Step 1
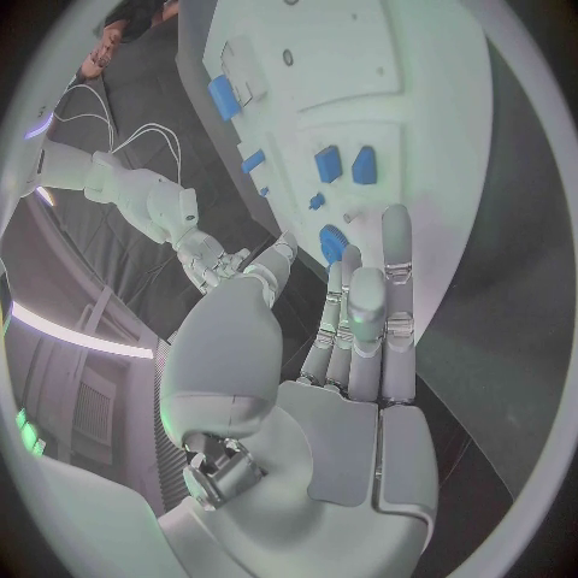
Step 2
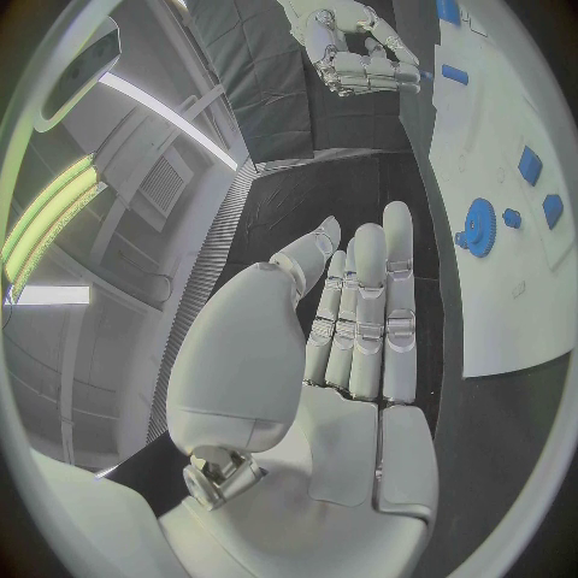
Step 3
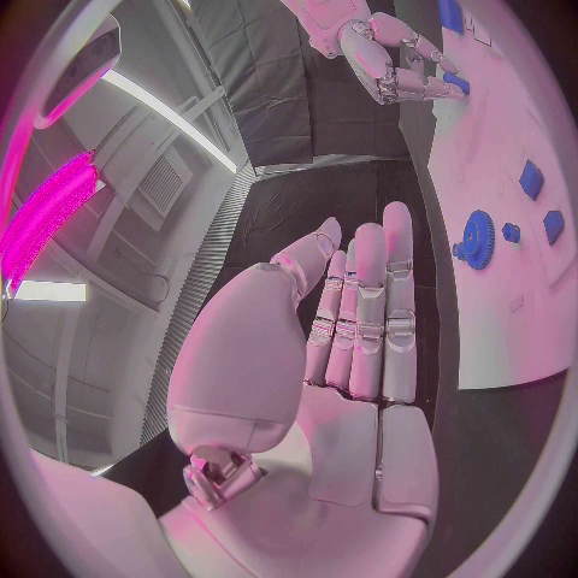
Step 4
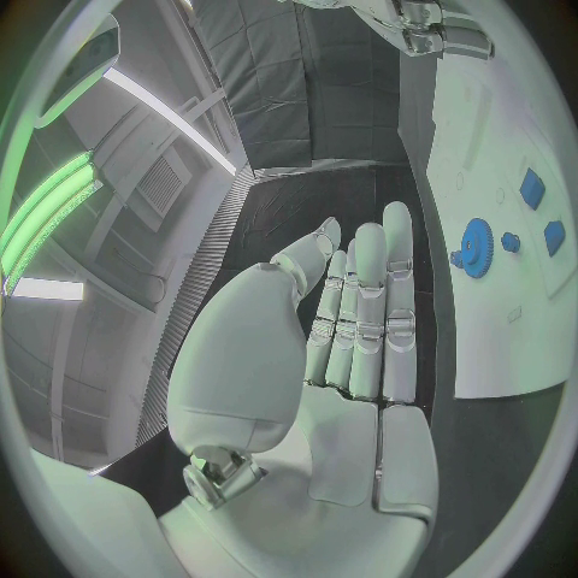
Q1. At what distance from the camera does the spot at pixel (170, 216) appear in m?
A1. about 1.389m

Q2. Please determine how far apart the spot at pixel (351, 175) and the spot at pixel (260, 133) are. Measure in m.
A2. about 0.732m

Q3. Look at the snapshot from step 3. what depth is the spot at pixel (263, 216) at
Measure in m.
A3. about 1.116m

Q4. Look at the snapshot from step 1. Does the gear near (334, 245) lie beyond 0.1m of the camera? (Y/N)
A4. Y

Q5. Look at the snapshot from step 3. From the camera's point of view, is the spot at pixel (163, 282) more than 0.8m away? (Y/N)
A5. Y

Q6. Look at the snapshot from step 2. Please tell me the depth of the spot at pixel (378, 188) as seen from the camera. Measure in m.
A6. about 0.835m

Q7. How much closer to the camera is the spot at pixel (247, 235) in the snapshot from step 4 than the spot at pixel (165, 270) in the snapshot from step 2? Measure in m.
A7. 0.251m

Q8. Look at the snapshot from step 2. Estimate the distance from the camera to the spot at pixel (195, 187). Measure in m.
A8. about 1.558m

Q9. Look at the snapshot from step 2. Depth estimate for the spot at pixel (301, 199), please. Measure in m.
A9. about 1.027m

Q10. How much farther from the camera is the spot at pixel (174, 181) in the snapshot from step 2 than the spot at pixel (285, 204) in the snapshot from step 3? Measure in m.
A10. 0.224m

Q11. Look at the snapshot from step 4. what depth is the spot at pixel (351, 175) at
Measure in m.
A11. about 1.010m

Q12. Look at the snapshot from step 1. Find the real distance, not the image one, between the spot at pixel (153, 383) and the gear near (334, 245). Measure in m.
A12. about 1.813m

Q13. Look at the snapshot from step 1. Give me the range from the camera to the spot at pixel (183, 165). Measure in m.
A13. about 0.797m

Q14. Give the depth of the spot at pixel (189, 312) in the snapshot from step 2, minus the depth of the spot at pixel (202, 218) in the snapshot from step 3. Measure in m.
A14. -0.387m

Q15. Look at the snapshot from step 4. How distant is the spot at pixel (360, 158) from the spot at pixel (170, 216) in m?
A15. about 1.848m

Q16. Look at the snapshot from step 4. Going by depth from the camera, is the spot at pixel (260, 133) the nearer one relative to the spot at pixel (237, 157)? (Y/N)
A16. Y

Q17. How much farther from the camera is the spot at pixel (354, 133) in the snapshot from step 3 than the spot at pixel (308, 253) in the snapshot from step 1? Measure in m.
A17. 0.571m

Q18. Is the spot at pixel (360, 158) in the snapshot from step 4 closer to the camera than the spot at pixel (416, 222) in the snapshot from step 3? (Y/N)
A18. N

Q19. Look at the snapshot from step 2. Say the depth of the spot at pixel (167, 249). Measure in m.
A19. about 1.405m

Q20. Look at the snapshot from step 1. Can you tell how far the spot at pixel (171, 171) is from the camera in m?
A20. about 0.788m

